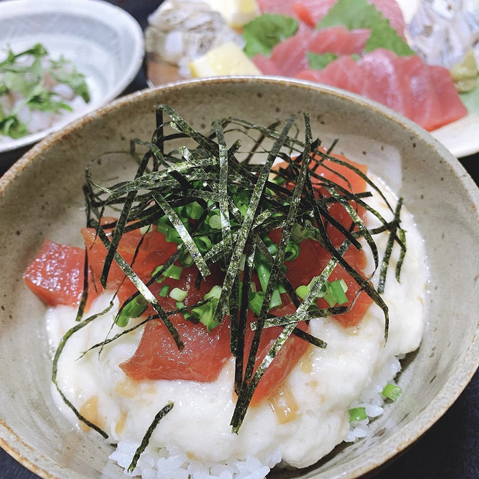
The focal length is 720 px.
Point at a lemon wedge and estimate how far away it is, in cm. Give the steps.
Pixel: (223, 63)
Edge pixels: (190, 65), (252, 61)
Size in pixels = √((252 - 190)² + (65 - 61)²) = 62 px
True size ≈ 3.1 cm
Distance from the camera = focal length × true size / size in pixels = 720 × 3.1 / 62 = 36.0 cm
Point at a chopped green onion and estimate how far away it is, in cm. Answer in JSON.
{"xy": [132, 310], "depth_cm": 18.4}
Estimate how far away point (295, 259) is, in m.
0.188
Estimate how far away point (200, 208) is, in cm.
19.0
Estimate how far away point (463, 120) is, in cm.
32.3
